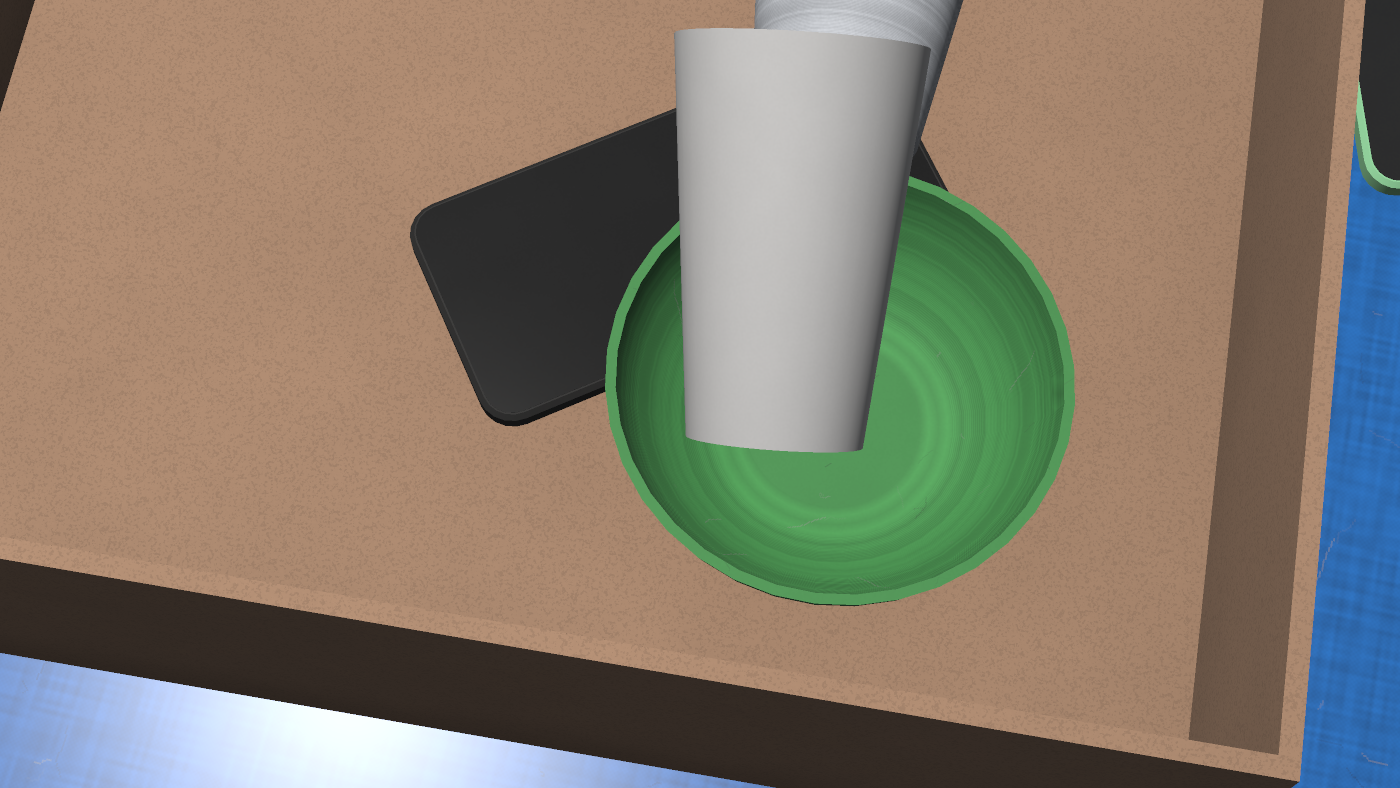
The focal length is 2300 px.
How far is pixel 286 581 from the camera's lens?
2.211 ft

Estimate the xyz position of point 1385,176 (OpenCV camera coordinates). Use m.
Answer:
(0.213, -0.068, 0.715)

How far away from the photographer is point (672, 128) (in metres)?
0.716

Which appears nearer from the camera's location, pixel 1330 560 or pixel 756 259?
pixel 756 259

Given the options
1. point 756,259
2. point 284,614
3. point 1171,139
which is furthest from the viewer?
point 1171,139

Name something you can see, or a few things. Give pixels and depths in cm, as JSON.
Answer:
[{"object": "cup", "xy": [789, 227], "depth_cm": 59.8}]

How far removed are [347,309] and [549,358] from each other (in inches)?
2.60

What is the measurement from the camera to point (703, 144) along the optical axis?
607 mm

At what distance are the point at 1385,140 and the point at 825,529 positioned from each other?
218 mm

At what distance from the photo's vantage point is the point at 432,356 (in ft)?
2.291

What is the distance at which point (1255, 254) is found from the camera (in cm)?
68.0

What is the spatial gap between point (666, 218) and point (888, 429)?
0.095m

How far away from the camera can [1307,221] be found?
61.0cm

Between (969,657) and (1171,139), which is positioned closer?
(969,657)

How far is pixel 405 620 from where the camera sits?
21.64 inches

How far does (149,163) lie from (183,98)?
0.080ft

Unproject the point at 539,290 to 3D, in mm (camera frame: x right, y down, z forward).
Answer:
(-49, -31, 697)

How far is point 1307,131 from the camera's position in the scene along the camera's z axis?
0.631 m
